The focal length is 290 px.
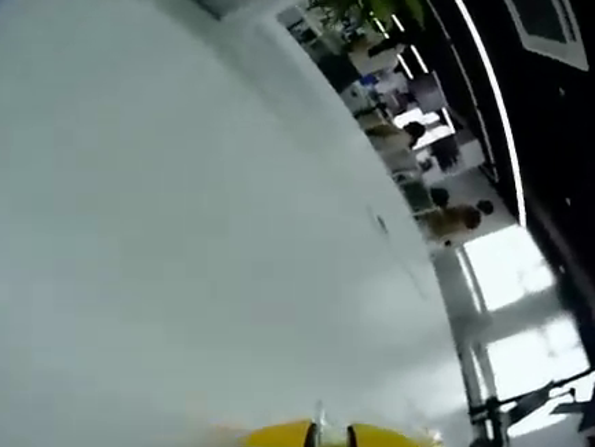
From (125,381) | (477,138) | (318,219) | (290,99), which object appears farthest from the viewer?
(477,138)

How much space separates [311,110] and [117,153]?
0.40 meters

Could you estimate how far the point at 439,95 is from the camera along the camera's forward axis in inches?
112.86

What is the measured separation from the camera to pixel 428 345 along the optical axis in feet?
1.56

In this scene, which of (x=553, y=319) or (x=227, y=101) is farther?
(x=553, y=319)

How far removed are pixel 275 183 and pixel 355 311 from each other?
0.14m

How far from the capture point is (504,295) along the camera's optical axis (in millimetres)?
3946

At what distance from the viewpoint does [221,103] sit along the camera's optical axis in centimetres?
23.1

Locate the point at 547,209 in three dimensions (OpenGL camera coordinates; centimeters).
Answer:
(392.9, 49.0, -342.4)

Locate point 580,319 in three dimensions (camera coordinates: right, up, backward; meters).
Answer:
(4.536, -1.232, -2.826)

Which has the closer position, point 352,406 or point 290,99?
point 352,406

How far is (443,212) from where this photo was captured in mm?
3157

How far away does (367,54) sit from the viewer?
2.23m

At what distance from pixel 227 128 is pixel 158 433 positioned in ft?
0.68

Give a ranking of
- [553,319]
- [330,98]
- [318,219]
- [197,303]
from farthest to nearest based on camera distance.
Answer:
[553,319], [330,98], [318,219], [197,303]

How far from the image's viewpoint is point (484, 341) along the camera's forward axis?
371.9 cm

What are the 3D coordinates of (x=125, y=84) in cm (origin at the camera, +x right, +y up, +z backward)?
(-10.6, 9.2, -14.3)

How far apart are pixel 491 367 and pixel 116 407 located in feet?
16.40

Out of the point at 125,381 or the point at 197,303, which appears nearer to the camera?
the point at 125,381

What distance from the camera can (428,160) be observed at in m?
3.52

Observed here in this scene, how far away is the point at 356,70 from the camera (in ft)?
7.77

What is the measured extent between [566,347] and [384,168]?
4.69 metres
